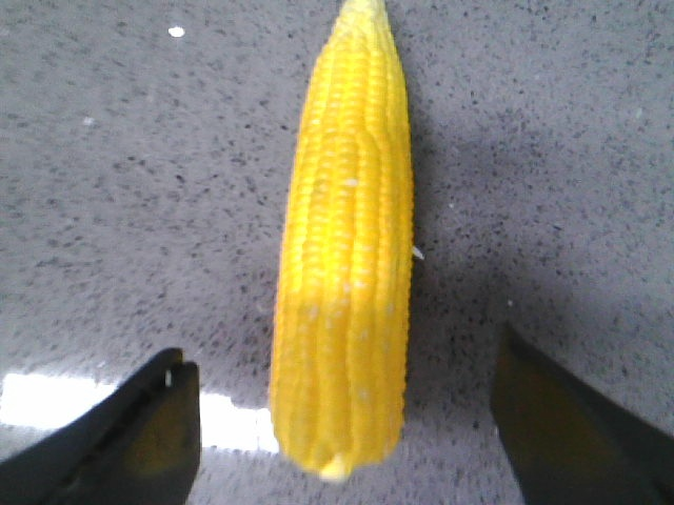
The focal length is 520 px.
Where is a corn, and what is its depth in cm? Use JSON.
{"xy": [342, 300], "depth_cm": 16.8}
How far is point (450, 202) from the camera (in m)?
0.225
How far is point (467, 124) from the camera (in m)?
0.230
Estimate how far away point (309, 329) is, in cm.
16.9
